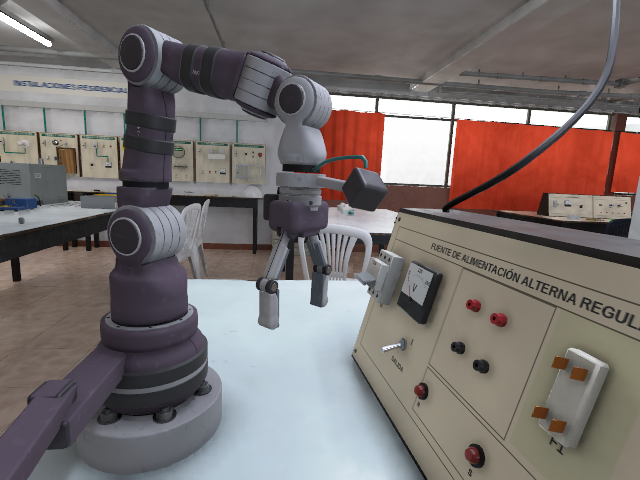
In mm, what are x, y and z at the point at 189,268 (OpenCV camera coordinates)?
(-1523, 333, 4201)

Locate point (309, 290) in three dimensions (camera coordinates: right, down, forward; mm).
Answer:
(-31, 149, 1063)

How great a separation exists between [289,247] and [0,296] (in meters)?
2.633

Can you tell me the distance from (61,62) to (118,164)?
141.5 cm

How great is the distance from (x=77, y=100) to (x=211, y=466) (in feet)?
18.991

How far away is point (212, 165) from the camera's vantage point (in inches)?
200.67

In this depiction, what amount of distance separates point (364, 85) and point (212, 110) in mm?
2180

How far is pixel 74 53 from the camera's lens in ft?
13.922

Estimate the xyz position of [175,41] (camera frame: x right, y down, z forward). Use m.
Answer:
(-0.155, -0.213, 0.386)

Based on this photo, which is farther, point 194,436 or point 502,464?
point 194,436

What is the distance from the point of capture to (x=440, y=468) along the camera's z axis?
0.379 m

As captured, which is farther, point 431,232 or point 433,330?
point 431,232

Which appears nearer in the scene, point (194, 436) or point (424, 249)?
point (194, 436)

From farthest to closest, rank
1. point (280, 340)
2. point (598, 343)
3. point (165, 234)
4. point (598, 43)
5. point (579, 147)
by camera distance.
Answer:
1. point (579, 147)
2. point (598, 43)
3. point (280, 340)
4. point (165, 234)
5. point (598, 343)

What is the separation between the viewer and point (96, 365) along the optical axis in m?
0.373

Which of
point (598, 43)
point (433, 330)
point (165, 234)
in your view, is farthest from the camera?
point (598, 43)

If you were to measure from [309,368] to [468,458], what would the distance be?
0.332 m

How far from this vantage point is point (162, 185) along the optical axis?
16.28 inches

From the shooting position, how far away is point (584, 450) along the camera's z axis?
253 mm

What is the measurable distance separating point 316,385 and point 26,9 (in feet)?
13.757

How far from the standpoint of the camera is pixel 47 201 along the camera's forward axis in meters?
3.160

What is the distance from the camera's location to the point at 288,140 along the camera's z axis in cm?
31.4

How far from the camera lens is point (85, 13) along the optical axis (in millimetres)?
3357
